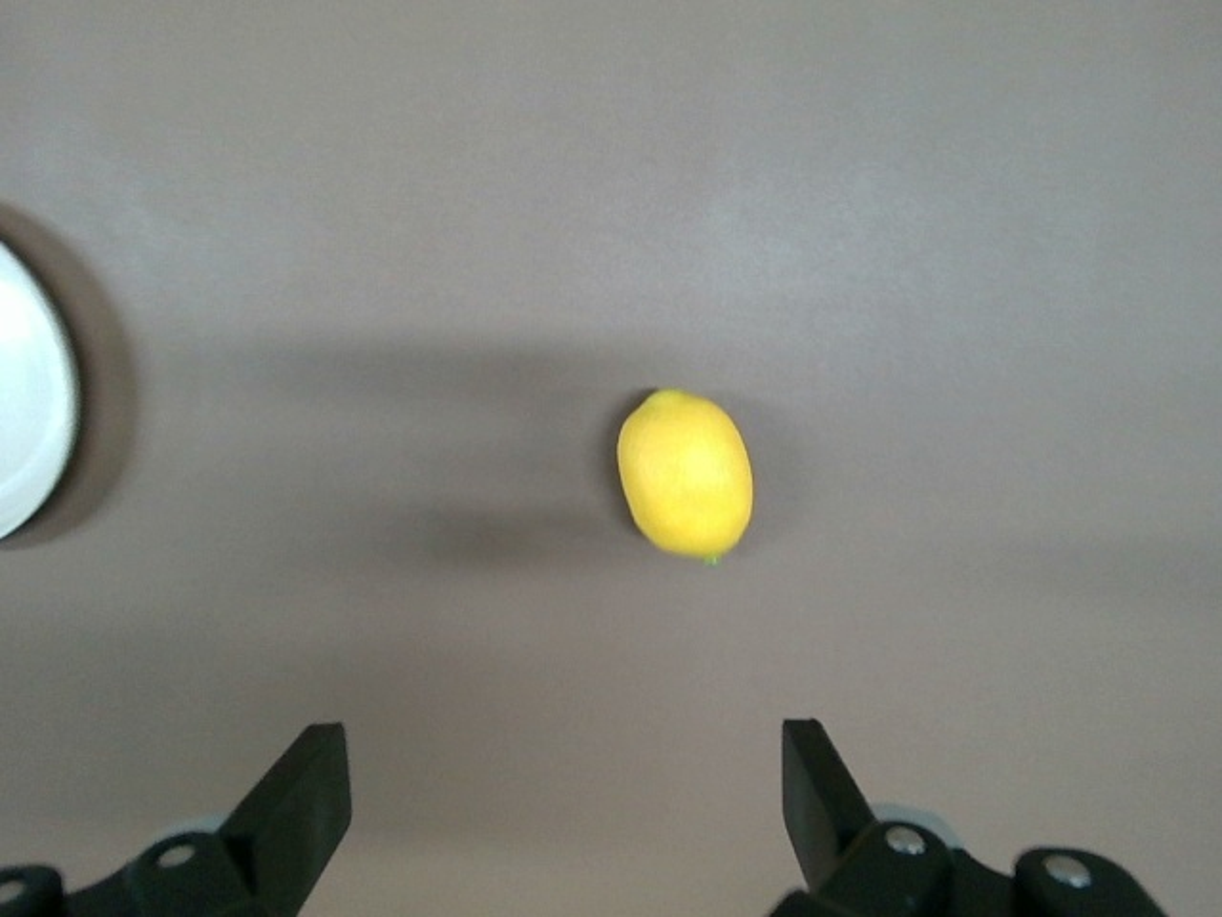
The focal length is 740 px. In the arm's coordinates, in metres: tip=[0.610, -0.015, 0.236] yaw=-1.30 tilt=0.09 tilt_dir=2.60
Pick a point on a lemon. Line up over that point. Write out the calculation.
Lemon: pixel (684, 467)
Spot straight below the gripper: (620, 495)
Gap right in the image ≈ 0.032 m
Gap up in the image ≈ 0.025 m
Image right, in the arm's axes = (cos(yaw), sin(yaw)) = (cos(-1.30), sin(-1.30)) = (0.267, -0.964)
Image up, in the arm's axes = (-sin(yaw), cos(yaw)) = (0.964, 0.267)
Move = gap right × image right + gap up × image up = 0.032 × (0.267, -0.964) + 0.025 × (0.964, 0.267) = (0.033, -0.024) m
Target = tip + move = (0.610, -0.015) + (0.033, -0.024) = (0.643, -0.039) m
Distance to move = √(0.033² + (-0.024)²) = 0.041 m
Lined up before the move (within 0.02 m)? 0.041 ≥ 0.02, so no
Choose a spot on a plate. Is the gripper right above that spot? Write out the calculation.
Plate: pixel (41, 390)
Spot straight below the gripper: (620, 495)
Gap right in the image ≈ -0.304 m
Gap up in the image ≈ 0.060 m
Image right, in the arm's axes = (cos(yaw), sin(yaw)) = (cos(-1.30), sin(-1.30)) = (0.267, -0.964)
Image up, in the arm's axes = (-sin(yaw), cos(yaw)) = (0.964, 0.267)
Move = gap right × image right + gap up × image up = -0.304 × (0.267, -0.964) + 0.060 × (0.964, 0.267) = (-0.023, 0.309) m
Target = tip + move = (0.610, -0.015) + (-0.023, 0.309) = (0.587, 0.294) m
Distance to move = √((-0.023)² + 0.309²) = 0.310 m
Lined up (within 0.02 m)? 0.310 ≥ 0.02, so no
